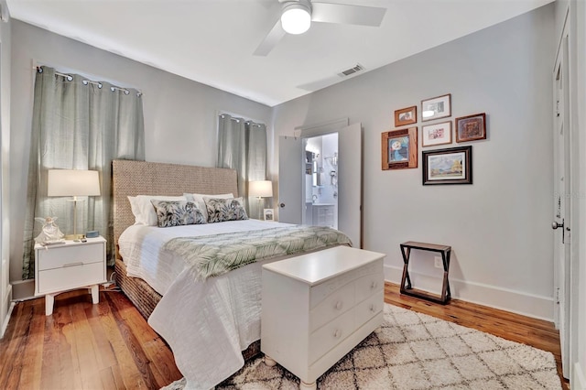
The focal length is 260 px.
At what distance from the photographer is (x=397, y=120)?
3193 millimetres

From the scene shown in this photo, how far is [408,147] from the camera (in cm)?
309

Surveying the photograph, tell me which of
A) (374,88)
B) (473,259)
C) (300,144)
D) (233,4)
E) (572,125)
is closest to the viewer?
(572,125)

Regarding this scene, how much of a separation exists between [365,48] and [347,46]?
217 millimetres

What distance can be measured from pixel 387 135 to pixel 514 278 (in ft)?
6.47

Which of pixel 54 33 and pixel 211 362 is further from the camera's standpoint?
pixel 54 33

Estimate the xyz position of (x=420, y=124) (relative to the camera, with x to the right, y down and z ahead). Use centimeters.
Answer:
(150, -82, 301)

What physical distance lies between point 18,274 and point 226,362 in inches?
99.8

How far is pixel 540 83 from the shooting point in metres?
2.28

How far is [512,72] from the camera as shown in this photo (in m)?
2.41

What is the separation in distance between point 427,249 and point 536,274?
0.88 meters

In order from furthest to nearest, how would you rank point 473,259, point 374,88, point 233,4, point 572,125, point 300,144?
point 300,144
point 374,88
point 473,259
point 233,4
point 572,125

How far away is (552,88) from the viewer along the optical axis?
86.8 inches

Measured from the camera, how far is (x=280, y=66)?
3287mm

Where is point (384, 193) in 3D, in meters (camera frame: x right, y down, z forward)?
(1.18, -0.02, 3.32)

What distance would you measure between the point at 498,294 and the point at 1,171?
14.2 feet

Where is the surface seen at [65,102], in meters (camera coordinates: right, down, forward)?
(-2.41, -0.99, 2.72)

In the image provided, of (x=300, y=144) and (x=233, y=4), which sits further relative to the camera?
(x=300, y=144)

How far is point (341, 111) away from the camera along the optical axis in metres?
3.79

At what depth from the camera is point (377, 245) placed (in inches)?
132

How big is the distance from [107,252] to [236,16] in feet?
9.46

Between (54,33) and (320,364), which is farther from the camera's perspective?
(54,33)

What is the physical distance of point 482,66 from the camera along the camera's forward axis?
258cm
